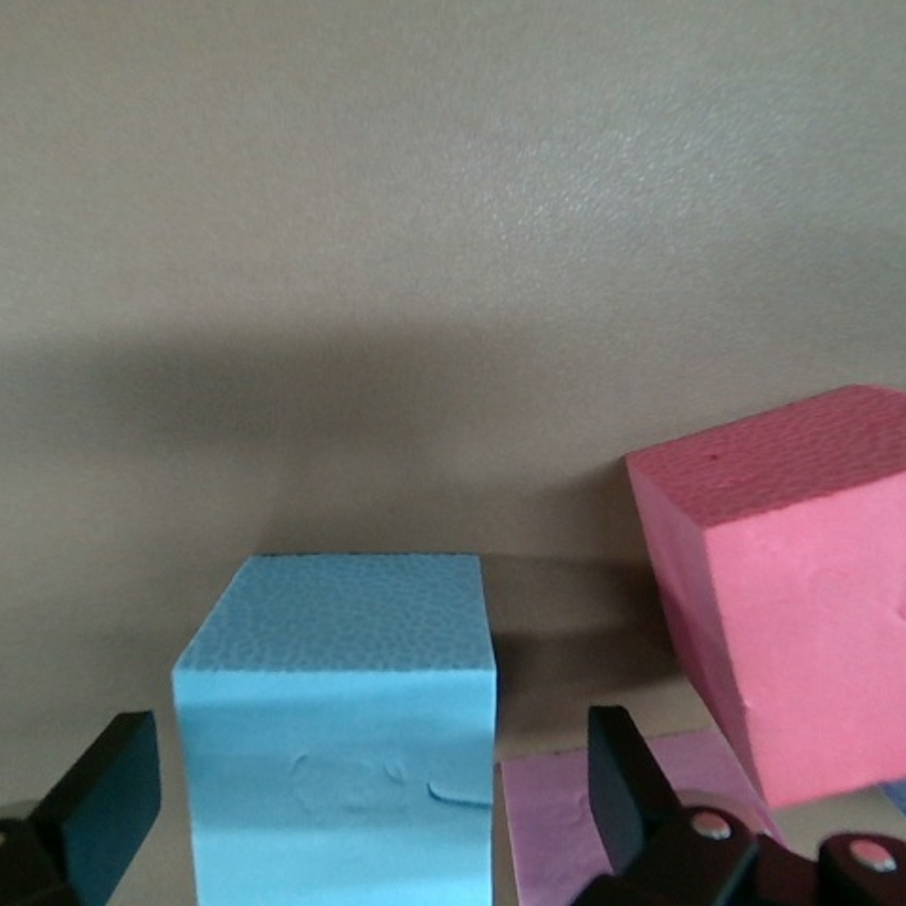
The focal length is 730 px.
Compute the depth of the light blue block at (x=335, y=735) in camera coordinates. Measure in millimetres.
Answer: 131 millimetres.
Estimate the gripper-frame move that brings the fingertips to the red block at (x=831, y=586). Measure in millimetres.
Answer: Right: 81 millimetres, up: 41 millimetres and back: 35 millimetres.
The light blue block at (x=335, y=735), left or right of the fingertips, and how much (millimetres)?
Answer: Left: 5 millimetres.
